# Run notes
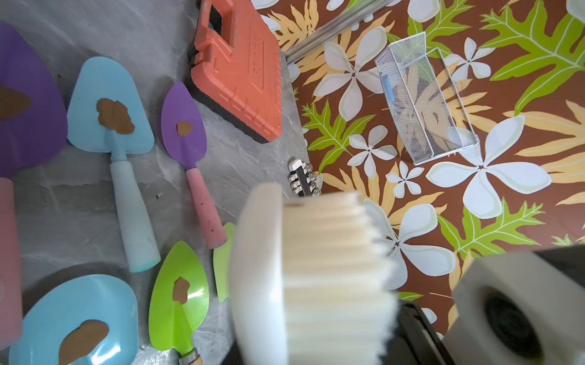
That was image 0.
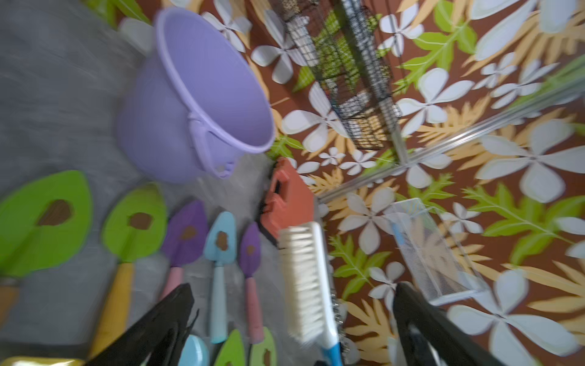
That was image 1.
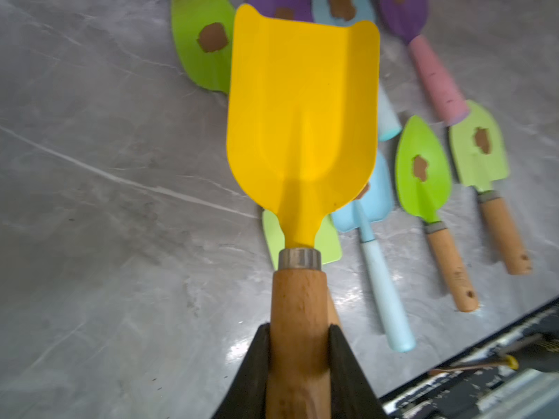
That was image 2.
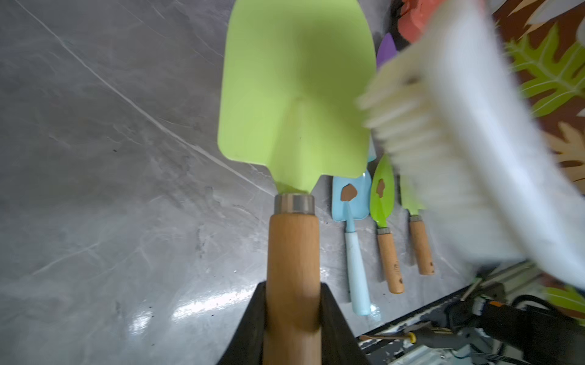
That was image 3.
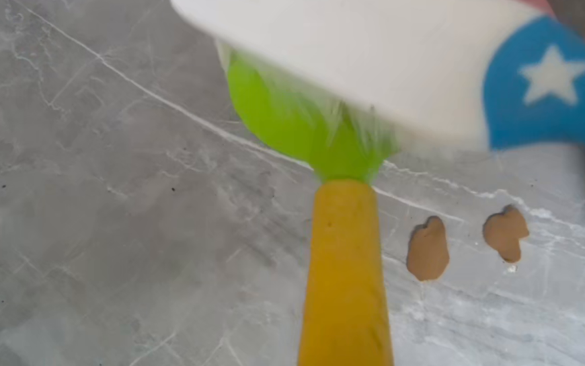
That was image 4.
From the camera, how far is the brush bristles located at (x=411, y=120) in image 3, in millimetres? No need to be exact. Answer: It's 55 millimeters away.
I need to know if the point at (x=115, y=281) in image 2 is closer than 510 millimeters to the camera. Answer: Yes
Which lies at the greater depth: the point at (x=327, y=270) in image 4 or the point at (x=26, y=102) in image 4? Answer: The point at (x=26, y=102) in image 4 is more distant.
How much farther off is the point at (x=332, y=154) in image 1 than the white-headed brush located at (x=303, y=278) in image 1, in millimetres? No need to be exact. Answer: Around 615 millimeters deeper.
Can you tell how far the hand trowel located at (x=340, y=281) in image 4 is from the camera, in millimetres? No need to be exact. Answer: About 97 millimeters.
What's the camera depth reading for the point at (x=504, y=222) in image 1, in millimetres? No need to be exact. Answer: Somewhere near 593 millimeters.
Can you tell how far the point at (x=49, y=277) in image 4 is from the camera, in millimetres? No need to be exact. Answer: It's 331 millimeters away.
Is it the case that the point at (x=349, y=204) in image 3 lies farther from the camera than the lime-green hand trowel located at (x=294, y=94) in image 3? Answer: Yes
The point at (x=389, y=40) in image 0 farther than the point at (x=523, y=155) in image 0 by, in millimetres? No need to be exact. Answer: 131 millimeters.
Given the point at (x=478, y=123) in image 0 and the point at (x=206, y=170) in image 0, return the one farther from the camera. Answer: The point at (x=478, y=123) in image 0 sits farther back.
